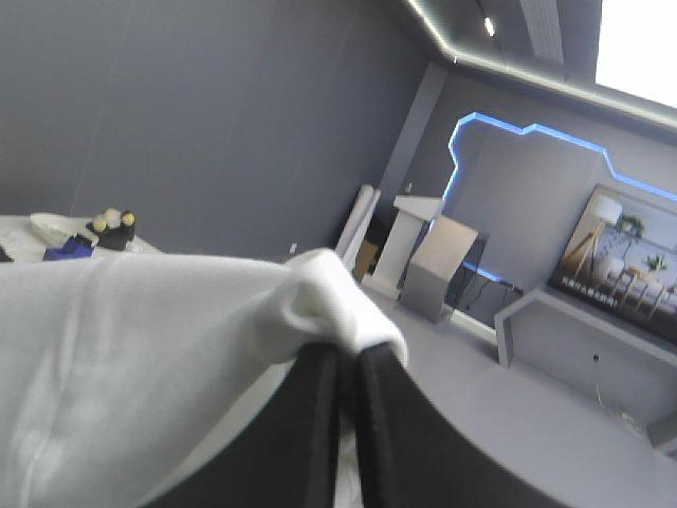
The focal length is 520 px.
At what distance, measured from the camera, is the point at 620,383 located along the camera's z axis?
381.8 centimetres

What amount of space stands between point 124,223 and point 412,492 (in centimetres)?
232.9

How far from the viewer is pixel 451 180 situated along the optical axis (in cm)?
483.4

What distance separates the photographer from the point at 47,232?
1.936m

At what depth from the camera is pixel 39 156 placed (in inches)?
81.83

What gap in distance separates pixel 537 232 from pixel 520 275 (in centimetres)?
39.5

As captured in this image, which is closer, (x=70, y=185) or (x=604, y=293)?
(x=70, y=185)

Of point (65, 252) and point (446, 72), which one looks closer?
point (65, 252)

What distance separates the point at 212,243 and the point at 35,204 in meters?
1.203

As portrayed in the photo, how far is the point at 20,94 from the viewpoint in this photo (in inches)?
75.44

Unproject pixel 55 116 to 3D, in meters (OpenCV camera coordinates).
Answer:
(-1.102, -0.441, 2.064)

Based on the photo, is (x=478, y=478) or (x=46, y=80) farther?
(x=46, y=80)

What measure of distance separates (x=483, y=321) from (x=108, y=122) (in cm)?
345.6

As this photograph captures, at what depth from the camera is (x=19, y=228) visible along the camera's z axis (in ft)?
6.384

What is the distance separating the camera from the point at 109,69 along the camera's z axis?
7.125 ft

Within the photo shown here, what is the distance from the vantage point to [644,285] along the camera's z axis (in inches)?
160.81

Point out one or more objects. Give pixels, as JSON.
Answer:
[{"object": "T-shirt", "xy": [139, 348]}]

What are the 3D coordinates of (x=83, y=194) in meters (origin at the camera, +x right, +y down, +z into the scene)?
(-1.119, -0.156, 2.318)
